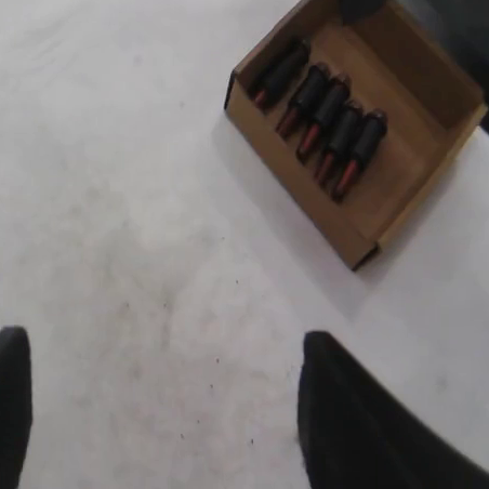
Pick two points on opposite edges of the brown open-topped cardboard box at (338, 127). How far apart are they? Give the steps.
Physical size ≈ 16.4 cm
Edge pixels: (282, 183), (427, 40)
Apparent size = sqrt((427 - 282)^2 + (183 - 40)^2) = 204 px
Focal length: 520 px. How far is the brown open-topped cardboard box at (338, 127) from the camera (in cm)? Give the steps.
Depth = focal length * physical size / apparent size = 520 * 16.4 / 204 = 41.8 cm
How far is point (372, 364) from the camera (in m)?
0.349
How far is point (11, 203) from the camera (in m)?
0.366
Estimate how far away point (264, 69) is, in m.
0.422
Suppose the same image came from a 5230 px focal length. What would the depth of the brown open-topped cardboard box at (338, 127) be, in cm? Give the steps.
Depth = focal length * physical size / apparent size = 5230 * 16.4 / 204 = 420.5 cm
